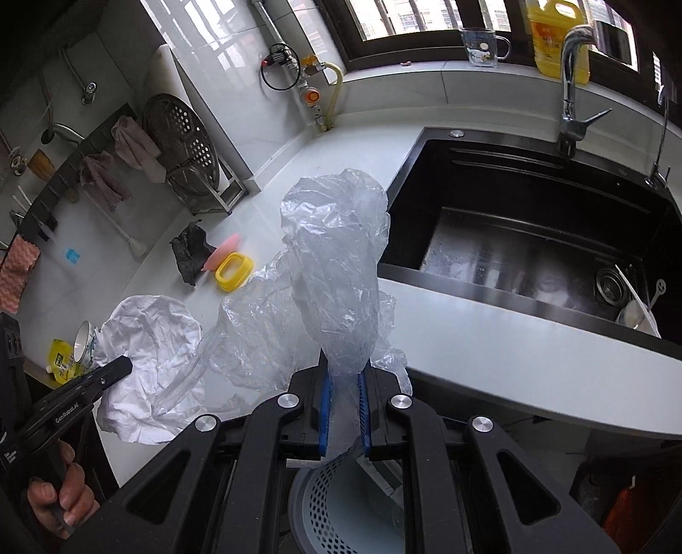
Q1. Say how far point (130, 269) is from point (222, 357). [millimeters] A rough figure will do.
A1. 686 millimetres

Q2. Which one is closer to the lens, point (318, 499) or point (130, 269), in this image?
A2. point (318, 499)

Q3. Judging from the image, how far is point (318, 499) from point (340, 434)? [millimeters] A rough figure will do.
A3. 322 millimetres

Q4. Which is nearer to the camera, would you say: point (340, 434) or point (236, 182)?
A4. point (340, 434)

